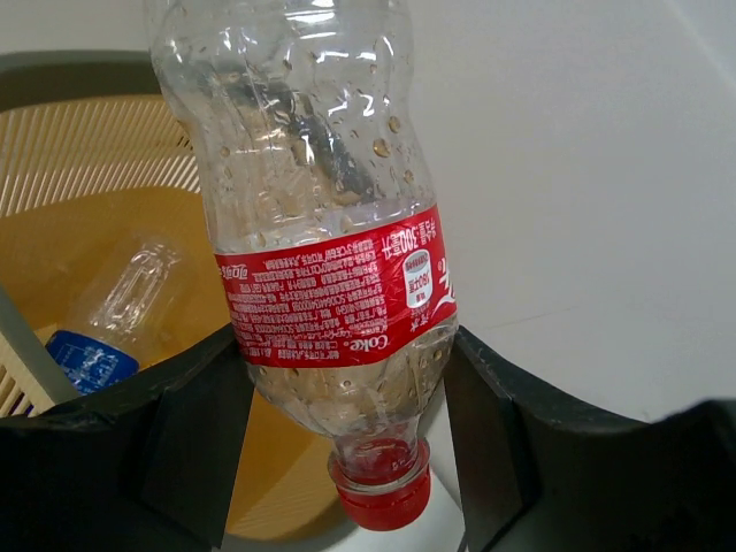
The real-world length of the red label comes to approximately 2.4 inches.
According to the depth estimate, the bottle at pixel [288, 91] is 4.6 inches from the camera.
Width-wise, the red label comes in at 1.3 inches.
